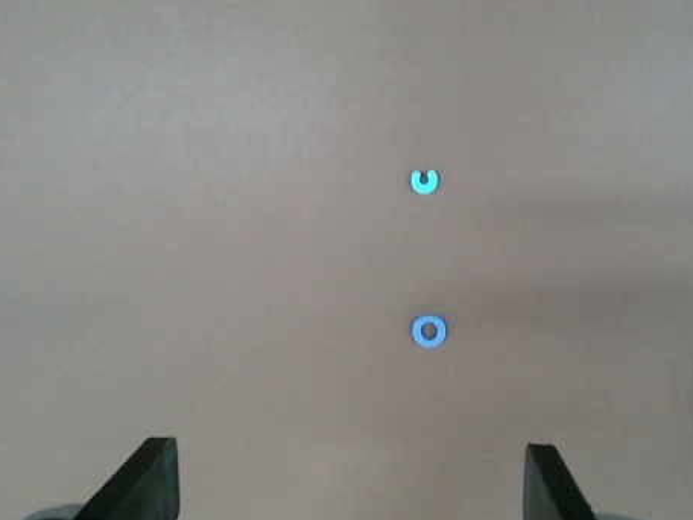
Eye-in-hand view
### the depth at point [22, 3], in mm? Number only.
558

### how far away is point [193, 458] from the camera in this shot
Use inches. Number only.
24.9

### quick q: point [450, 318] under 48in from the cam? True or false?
true

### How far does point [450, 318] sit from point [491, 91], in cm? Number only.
22.1

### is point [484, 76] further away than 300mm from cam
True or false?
true

